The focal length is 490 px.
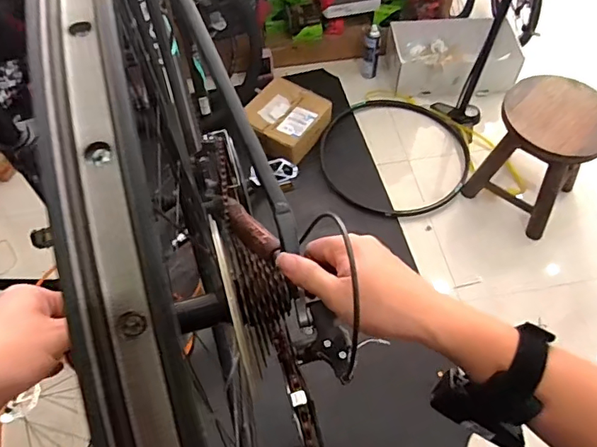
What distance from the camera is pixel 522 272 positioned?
1.788 m

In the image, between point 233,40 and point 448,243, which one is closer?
point 448,243

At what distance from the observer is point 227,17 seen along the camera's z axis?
1.995 m

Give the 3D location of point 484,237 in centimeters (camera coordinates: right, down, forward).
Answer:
(68.4, 5.0, 179.5)

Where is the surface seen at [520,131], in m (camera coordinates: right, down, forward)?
(0.683, -0.285, 1.497)

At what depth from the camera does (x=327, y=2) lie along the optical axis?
2.153 meters

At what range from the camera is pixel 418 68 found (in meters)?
2.072

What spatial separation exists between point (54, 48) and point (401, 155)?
189.0 cm

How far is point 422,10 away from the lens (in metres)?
2.218

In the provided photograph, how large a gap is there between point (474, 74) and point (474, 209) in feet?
1.678

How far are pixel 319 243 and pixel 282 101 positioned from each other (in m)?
1.562

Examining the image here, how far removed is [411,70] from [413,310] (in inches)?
75.08

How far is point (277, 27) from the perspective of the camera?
7.217 ft

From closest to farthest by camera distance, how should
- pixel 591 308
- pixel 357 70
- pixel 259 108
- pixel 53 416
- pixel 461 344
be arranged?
pixel 461 344, pixel 53 416, pixel 591 308, pixel 259 108, pixel 357 70

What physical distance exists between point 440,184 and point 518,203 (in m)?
0.443

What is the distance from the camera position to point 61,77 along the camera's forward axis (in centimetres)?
16.0

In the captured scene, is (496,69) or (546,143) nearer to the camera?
(546,143)

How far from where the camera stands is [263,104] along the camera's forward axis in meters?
1.988

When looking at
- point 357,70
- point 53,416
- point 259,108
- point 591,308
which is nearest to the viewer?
point 53,416

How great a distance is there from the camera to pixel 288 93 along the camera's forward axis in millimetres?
1992

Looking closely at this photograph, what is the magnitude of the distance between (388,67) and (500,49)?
0.519 m

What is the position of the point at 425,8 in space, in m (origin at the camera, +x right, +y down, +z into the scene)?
(0.574, -0.973, 2.205)

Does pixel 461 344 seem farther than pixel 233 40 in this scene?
No
